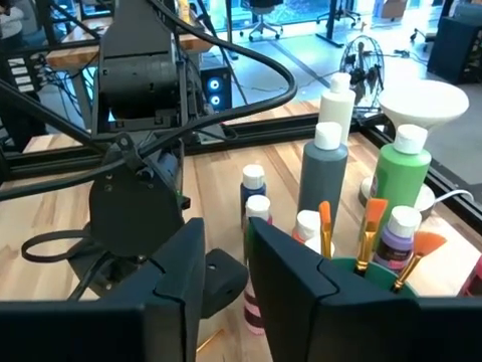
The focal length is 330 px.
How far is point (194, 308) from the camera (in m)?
0.08
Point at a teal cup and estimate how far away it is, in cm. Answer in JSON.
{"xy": [380, 276], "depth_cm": 25.9}
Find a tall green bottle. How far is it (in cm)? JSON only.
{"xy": [405, 157], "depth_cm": 34.4}
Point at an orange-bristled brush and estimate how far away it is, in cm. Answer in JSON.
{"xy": [376, 206], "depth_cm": 24.8}
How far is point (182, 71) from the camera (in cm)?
25.2
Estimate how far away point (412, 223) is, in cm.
32.2
